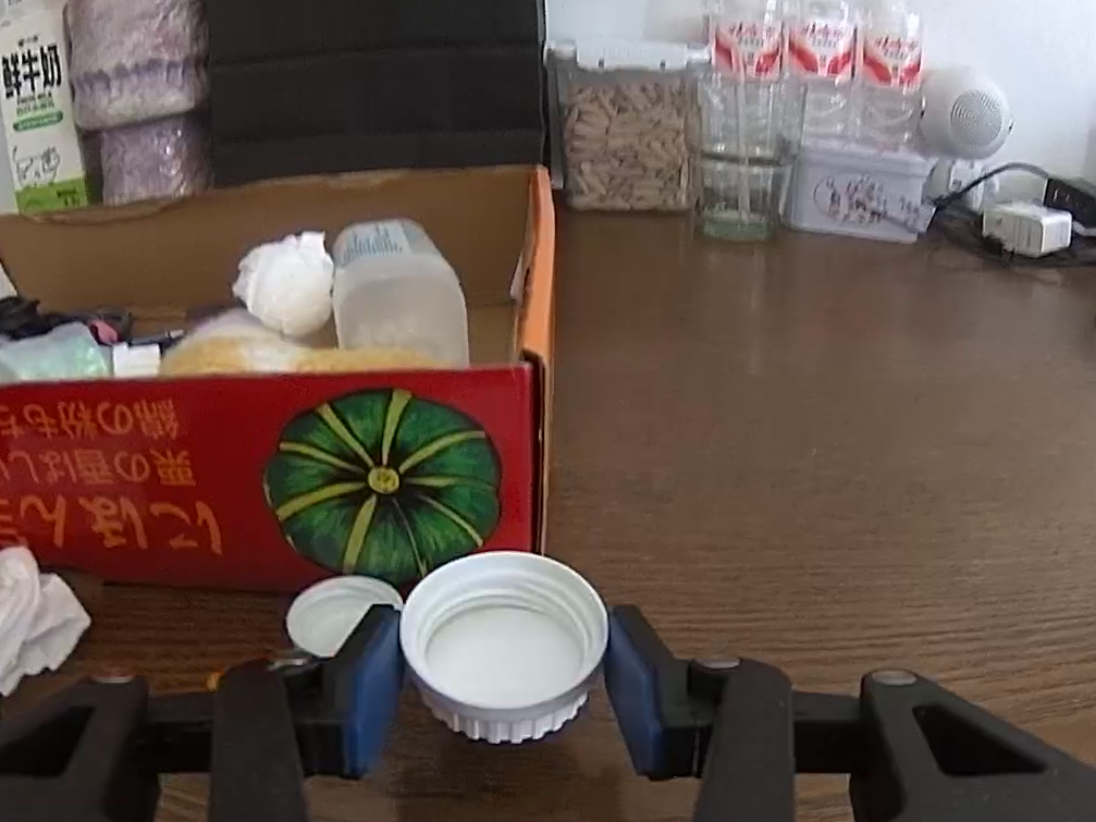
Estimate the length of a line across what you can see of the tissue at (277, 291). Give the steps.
Actual span ≈ 3.2 cm
Edge pixels: (243, 302), (334, 275)
Apparent span = sqrt((334 - 243)^2 + (302 - 275)^2) = 95 px
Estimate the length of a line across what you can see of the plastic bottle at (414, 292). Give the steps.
Actual span ≈ 4.3 cm
Edge pixels: (333, 292), (463, 292)
Apparent span = 463 - 333 = 130 px
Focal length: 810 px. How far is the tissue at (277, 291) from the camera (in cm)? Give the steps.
Depth = focal length * actual span / apparent span = 810 * 3.2 / 95 = 27.3 cm
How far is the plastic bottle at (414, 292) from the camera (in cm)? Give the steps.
Depth = focal length * actual span / apparent span = 810 * 4.3 / 130 = 26.8 cm
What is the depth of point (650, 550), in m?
0.235
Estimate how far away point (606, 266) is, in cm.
46.7
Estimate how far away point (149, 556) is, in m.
0.211
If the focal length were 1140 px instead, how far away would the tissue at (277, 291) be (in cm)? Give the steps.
Depth = focal length * actual span / apparent span = 1140 * 3.2 / 95 = 38.4 cm
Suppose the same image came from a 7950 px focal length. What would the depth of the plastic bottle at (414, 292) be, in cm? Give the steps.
Depth = focal length * actual span / apparent span = 7950 * 4.3 / 130 = 263.0 cm
